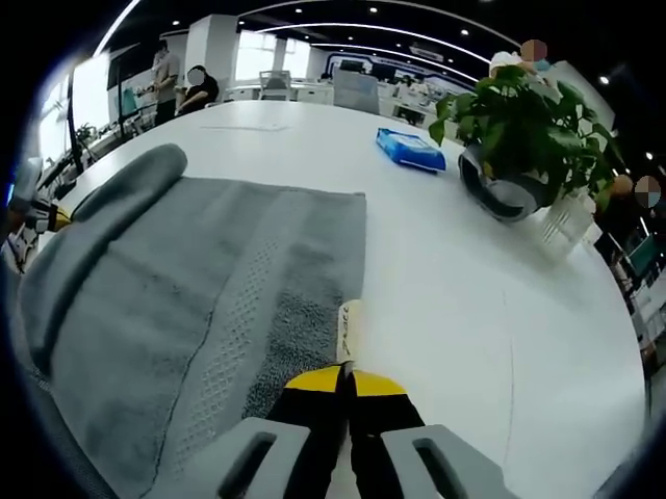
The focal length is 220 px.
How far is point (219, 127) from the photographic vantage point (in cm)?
44.7

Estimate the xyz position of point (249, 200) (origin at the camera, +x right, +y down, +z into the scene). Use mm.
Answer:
(-92, -66, 199)

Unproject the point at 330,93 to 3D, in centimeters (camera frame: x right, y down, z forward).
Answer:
(-13.0, -205.6, 201.4)

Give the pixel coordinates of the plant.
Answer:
(520, 125)

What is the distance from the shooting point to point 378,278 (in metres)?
0.171

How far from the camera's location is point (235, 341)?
4.35 inches

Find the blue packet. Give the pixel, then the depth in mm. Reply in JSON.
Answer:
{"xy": [410, 150], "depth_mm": 349}

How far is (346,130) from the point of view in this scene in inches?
19.41

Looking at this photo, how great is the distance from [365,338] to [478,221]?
26.0cm

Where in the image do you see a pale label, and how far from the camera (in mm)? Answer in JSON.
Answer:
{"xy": [350, 330], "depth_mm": 127}

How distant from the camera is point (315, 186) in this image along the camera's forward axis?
25.5 centimetres

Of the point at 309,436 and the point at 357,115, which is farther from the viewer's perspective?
the point at 357,115

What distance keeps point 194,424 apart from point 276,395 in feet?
0.174

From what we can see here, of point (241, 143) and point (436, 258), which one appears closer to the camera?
point (436, 258)

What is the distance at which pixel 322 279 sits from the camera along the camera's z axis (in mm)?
148

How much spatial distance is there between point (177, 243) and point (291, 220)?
10.6 cm

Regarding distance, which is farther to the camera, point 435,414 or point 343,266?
point 343,266

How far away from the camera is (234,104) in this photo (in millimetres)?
806

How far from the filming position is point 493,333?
15.0cm

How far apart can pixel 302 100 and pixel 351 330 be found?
112.34 inches
